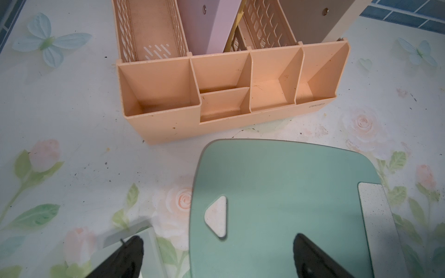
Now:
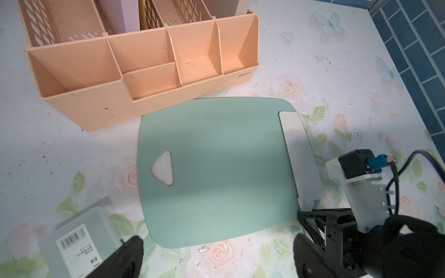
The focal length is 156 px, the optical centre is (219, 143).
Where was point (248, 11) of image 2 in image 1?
[339, 38]
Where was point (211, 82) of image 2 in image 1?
[280, 111]
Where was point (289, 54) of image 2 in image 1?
[365, 84]
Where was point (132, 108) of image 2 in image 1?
[197, 129]
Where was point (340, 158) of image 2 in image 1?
moved
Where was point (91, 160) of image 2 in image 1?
[147, 174]
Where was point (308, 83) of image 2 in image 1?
[386, 122]
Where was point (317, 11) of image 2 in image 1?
[402, 36]
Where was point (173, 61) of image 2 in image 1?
[248, 86]
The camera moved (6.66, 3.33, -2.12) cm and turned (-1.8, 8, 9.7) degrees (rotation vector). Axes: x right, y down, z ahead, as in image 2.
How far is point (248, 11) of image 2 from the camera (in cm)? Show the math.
Same point in image 1: (339, 38)
Lens distortion: small, but non-square pixels can throw off triangulation
Estimated depth ≈ 26.7 cm
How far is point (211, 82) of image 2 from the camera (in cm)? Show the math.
Same point in image 1: (280, 111)
Lens distortion: small
With the camera's turn undone = (280, 111) rotated by (1.8, -8, -9.7) degrees = (250, 100)
Parallax in x = 250 - 211 = 39 px
Pixels from centre = 250 - 219 = 31 px
Depth = (focal length · move right - pixels from centre · move ahead) / parallax = (156 · 6.66 - 31 · (-2.12)) / 39 = (1038.96 - (-65.72)) / 39 = 1104.68 / 39 = 28.3 cm
